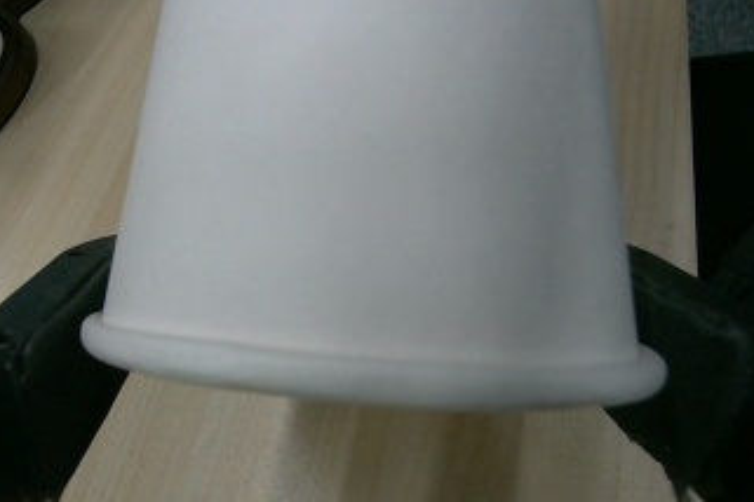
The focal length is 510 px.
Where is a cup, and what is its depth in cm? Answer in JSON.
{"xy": [372, 186], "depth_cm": 5.4}
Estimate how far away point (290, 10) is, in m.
0.057
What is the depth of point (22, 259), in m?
0.190
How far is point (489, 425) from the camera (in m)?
0.119
